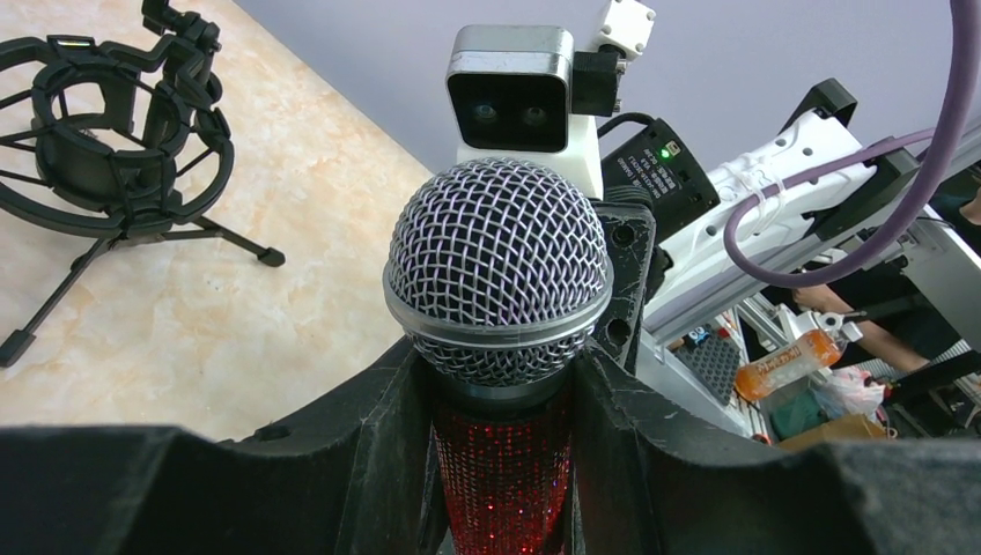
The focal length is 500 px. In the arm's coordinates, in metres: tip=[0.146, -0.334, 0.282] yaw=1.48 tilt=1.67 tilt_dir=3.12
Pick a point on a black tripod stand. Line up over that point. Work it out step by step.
Black tripod stand: at (113, 182)
Where the gripper would land: below the picture
Gap right in the picture ≈ -0.131 m
Gap up in the picture ≈ 0.080 m
Picture right, in the arm's axes = (cos(yaw), sin(yaw)) = (cos(1.48), sin(1.48)) = (0.091, 0.996)
Picture up, in the arm's axes = (-sin(yaw), cos(yaw)) = (-0.996, 0.091)
Move = gap right × picture right + gap up × picture up = -0.131 × (0.091, 0.996) + 0.080 × (-0.996, 0.091) = (-0.092, -0.123) m
Goal = tip + move = (0.146, -0.334) + (-0.092, -0.123) = (0.054, -0.457) m
Length of the move = √((-0.092)² + (-0.123)²) = 0.154 m
Lined up before moving (within 0.02 m)? 0.154 ≥ 0.02, so no
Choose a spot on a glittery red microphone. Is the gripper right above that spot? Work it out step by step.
Glittery red microphone: at (499, 271)
Where the gripper would land: below the picture
Gap right in the picture ≈ -0.032 m
Gap up in the picture ≈ -0.028 m, after correcting for the viewing angle (in raw pixels, the point is above the landing spot)
Picture right, in the arm's axes = (cos(yaw), sin(yaw)) = (cos(1.48), sin(1.48)) = (0.091, 0.996)
Picture up, in the arm's axes = (-sin(yaw), cos(yaw)) = (-0.996, 0.091)
Move = gap right × picture right + gap up × picture up = -0.032 × (0.091, 0.996) + (-0.028) × (-0.996, 0.091) = (0.025, -0.034) m
Goal = tip + move = (0.146, -0.334) + (0.025, -0.034) = (0.171, -0.368) m
Length of the move = √(0.025² + (-0.034)²) = 0.042 m
Lined up (within 0.02 m)? 0.042 ≥ 0.02, so no
